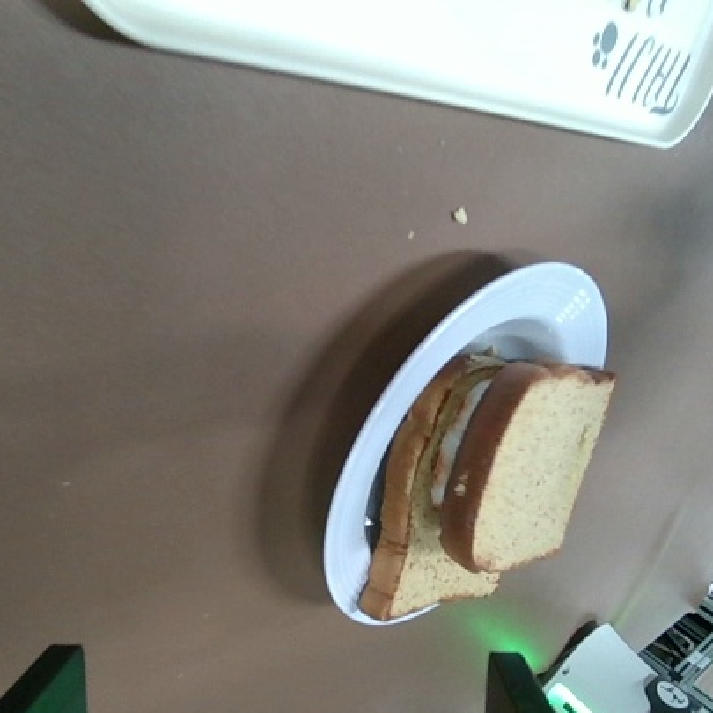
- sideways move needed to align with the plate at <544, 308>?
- From here, 11.7 centimetres to the right.
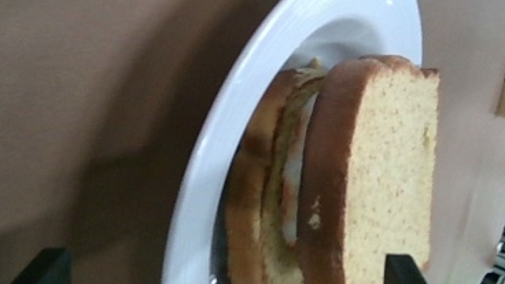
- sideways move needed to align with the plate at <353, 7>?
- From here, 5.1 centimetres to the right.
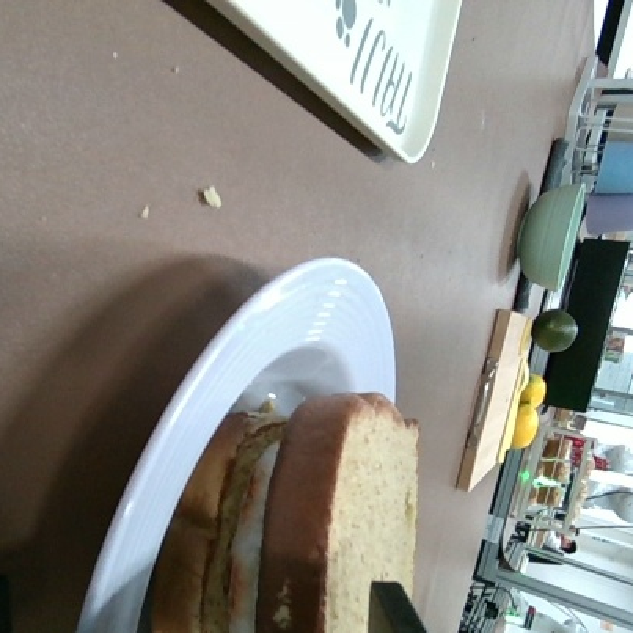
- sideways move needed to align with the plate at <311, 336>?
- From here, 3.8 centimetres to the right.
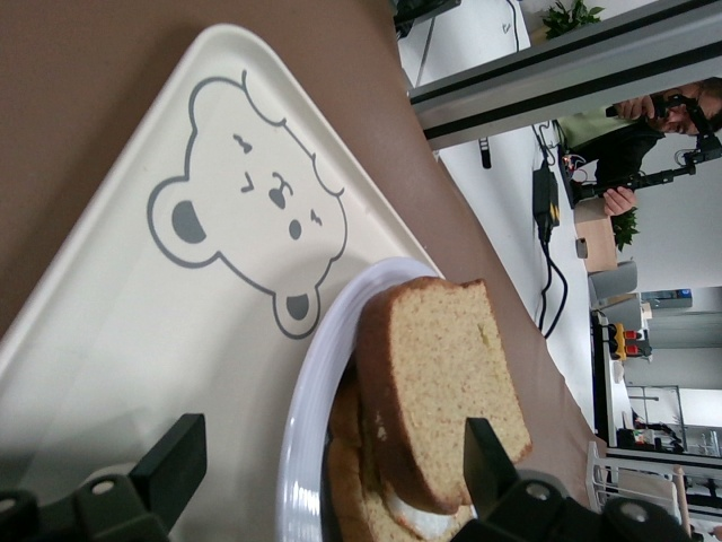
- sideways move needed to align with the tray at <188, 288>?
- From here, 5.6 centimetres to the left.
